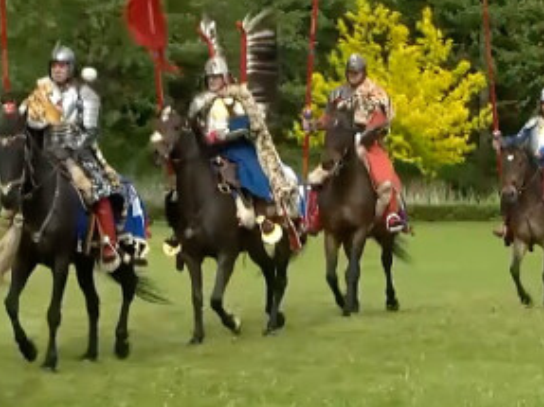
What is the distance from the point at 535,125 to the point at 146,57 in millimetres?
26510

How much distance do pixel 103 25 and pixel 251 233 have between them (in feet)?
92.4

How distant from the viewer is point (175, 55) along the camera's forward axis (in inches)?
1686

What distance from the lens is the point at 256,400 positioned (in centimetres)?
1109

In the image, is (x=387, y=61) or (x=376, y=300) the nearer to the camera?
(x=376, y=300)

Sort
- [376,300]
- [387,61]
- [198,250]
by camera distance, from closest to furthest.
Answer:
1. [198,250]
2. [376,300]
3. [387,61]

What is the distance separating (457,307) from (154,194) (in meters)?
24.1

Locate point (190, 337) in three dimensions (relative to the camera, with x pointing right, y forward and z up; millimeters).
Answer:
(-826, 15557, -1359)

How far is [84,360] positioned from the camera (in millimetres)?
13758

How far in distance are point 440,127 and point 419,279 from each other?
18.8m

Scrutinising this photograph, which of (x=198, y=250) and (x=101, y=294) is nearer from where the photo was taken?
(x=198, y=250)

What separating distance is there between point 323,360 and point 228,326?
238 centimetres

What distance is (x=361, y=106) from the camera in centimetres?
1761

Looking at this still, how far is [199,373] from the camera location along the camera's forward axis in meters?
12.6

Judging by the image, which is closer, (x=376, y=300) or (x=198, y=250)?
(x=198, y=250)

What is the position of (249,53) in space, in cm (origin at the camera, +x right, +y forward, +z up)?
(-27, 1772, 172)

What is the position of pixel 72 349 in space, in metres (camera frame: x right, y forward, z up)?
(-1.90, 14.66, -1.39)

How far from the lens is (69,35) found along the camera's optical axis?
4297 centimetres

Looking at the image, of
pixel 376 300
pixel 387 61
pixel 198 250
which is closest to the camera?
pixel 198 250

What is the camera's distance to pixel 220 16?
43.0 m

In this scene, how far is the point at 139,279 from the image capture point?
574 inches

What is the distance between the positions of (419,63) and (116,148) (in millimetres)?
9436

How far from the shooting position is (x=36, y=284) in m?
22.6
